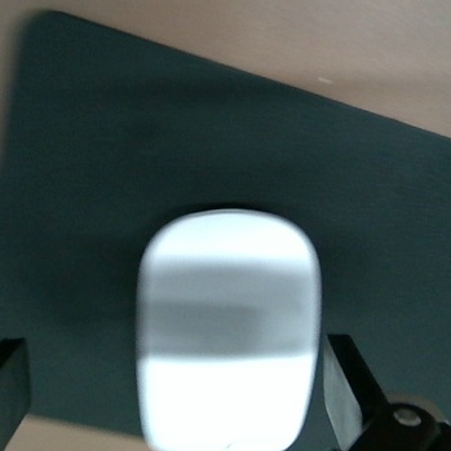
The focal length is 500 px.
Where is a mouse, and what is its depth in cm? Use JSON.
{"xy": [229, 326], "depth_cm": 16.5}
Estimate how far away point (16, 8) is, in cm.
14.7
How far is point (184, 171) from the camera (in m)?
0.168
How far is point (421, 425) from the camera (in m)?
0.100
